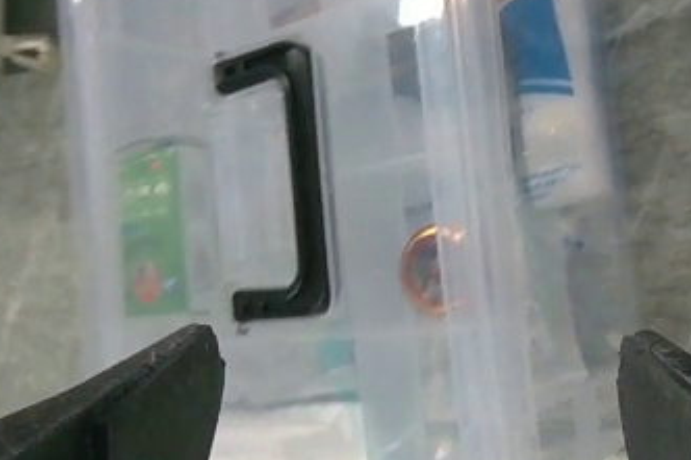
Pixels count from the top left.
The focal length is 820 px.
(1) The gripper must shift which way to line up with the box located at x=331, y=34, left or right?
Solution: Left, as far as I can tell.
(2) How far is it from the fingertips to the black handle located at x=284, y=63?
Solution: It's 12 cm.
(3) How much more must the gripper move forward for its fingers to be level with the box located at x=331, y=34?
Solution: 11 cm or so.
